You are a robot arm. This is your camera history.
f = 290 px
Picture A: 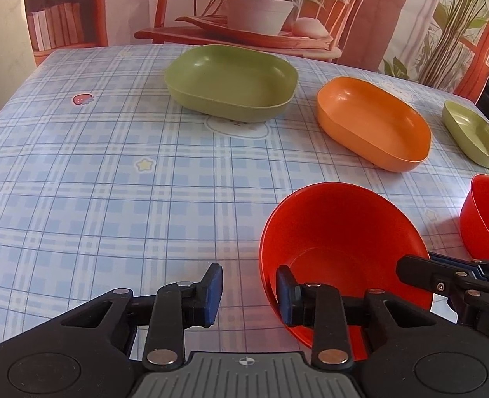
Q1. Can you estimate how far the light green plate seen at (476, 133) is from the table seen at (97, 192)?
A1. 23.8 in

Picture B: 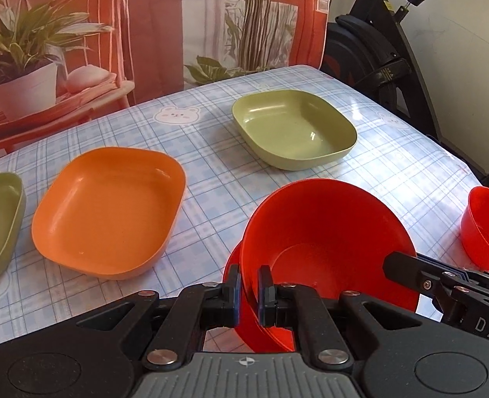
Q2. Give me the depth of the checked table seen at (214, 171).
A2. 13.0 in

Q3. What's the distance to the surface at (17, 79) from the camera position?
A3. 14.8 in

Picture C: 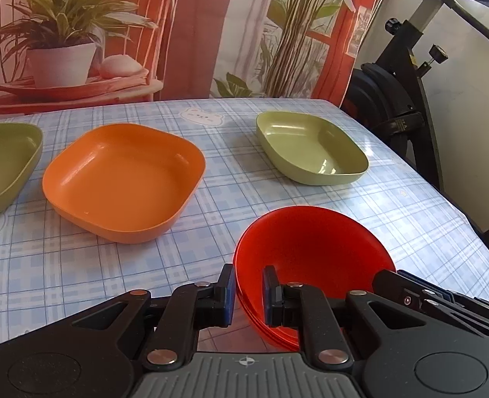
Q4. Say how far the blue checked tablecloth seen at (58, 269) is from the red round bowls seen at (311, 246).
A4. 8.1 in

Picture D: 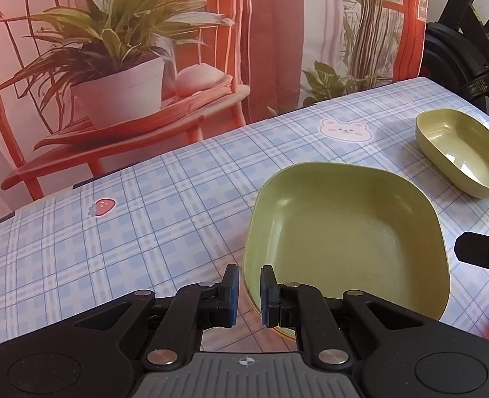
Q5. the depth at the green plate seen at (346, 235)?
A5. 7.6 in

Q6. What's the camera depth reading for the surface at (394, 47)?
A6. 22.3 in

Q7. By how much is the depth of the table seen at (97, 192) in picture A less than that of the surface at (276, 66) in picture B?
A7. 18.9 in

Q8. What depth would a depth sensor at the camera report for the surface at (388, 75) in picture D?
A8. 24.6 in

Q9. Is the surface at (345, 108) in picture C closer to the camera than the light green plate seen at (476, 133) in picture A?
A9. no

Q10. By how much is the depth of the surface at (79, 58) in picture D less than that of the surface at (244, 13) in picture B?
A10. 9.2 in

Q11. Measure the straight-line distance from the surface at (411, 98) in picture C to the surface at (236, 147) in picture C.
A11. 24.3 in

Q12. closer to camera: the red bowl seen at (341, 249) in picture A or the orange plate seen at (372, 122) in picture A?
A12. the red bowl

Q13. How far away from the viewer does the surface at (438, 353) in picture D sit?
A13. 2.0 in

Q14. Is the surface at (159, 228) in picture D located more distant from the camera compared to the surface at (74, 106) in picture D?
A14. no

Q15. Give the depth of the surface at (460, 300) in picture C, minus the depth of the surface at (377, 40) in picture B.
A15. -20.4 in

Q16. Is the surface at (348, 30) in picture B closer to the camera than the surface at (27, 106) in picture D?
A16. no

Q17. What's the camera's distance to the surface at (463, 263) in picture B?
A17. 10.4 in

